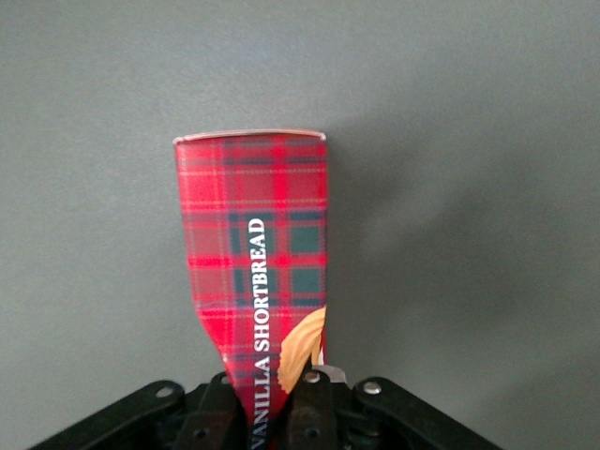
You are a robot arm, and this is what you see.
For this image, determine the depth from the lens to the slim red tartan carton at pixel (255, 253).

9.1 cm

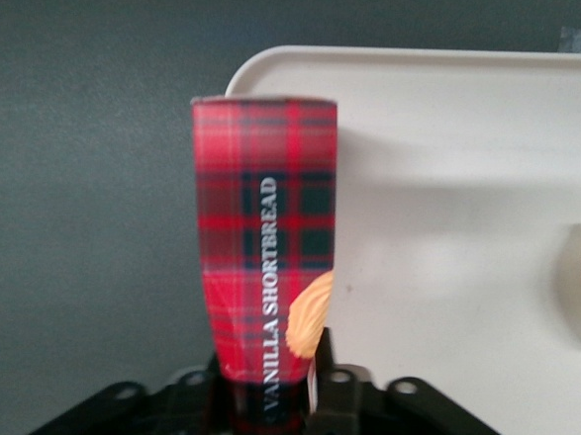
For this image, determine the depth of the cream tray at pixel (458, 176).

21.1 cm

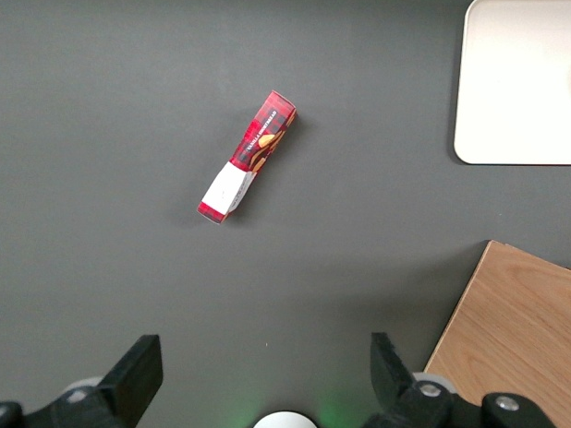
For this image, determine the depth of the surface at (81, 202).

64.1 cm

